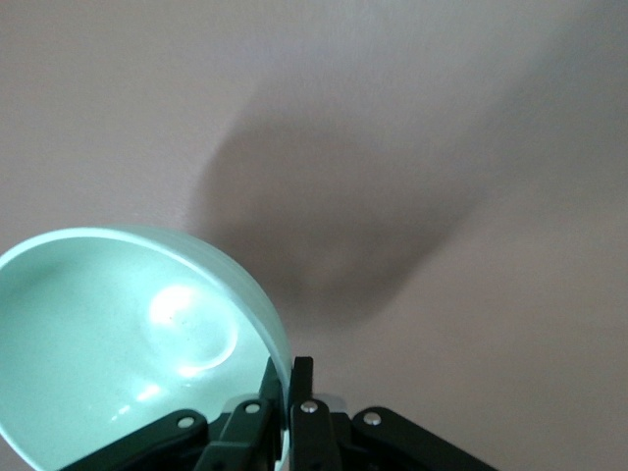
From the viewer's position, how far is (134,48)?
0.208m

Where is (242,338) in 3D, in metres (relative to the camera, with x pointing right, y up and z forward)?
(-0.037, -0.051, 0.192)

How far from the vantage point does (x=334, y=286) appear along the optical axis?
23.7 centimetres

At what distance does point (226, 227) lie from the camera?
23.4 cm

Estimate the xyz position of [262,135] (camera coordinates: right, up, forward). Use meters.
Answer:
(-0.030, 0.057, 0.214)

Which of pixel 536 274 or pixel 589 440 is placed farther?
pixel 589 440

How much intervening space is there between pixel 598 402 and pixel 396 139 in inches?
8.25

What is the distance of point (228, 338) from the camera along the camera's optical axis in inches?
7.64

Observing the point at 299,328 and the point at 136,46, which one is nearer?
the point at 136,46

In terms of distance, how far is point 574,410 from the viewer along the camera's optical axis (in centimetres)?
24.2

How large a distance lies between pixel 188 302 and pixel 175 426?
0.293ft

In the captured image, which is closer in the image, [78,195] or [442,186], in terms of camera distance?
[442,186]

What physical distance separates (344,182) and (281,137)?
4.4cm

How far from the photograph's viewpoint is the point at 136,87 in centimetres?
21.5

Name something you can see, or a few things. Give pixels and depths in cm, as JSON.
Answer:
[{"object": "brown table", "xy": [442, 147], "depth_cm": 20.3}]

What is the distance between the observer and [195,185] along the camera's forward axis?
9.01 inches

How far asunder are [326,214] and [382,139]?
53mm

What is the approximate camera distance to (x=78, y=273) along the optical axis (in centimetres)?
16.9
